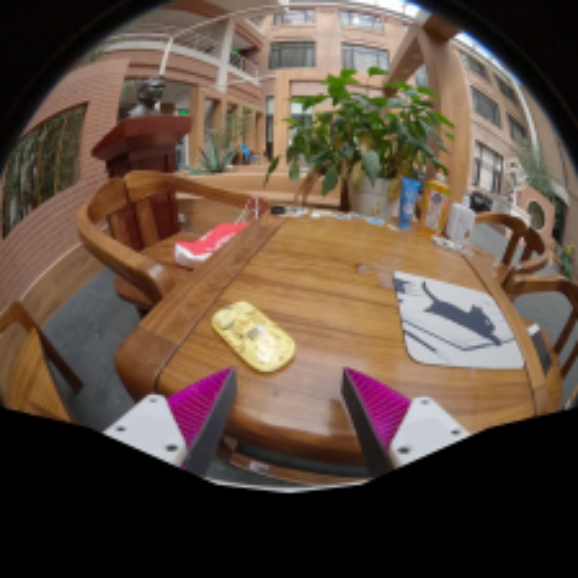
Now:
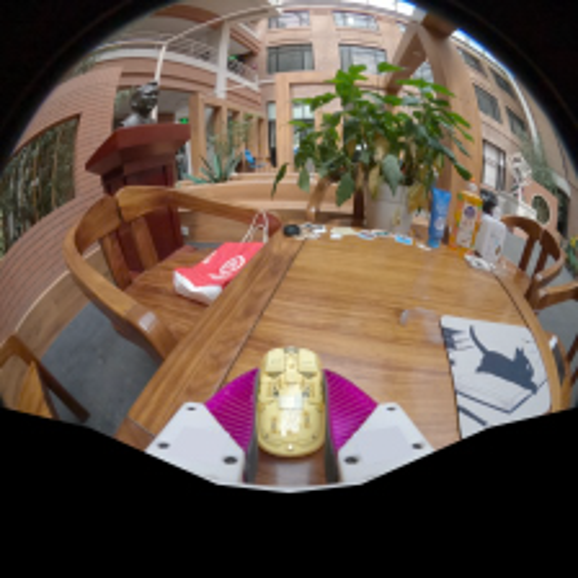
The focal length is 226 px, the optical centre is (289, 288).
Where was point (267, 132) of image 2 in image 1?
[264, 127]
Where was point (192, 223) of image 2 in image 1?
[188, 210]
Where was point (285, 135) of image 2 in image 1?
[282, 130]
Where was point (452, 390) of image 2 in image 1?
[398, 319]
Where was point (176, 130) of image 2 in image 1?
[179, 121]
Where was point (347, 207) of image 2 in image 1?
[333, 199]
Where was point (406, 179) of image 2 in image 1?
[388, 173]
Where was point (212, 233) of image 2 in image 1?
[207, 220]
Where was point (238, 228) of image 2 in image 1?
[232, 214]
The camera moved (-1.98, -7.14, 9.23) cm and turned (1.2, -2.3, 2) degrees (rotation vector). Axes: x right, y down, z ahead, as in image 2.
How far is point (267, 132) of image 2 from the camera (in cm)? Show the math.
In image 1: (264, 127)
Lens distortion: too large to triangulate
Depth ≈ 578.7 cm
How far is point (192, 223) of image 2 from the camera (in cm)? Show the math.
In image 1: (188, 210)
Lens distortion: too large to triangulate
Depth ≈ 195.1 cm
